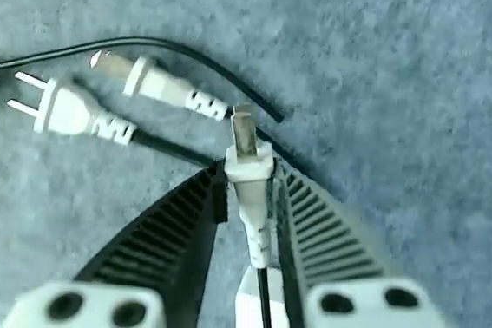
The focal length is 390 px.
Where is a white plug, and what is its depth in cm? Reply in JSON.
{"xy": [68, 111], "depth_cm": 16.2}
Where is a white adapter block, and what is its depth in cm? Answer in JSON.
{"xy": [247, 299], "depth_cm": 16.0}
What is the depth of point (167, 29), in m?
0.158
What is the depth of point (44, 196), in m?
0.186
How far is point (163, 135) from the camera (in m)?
0.169
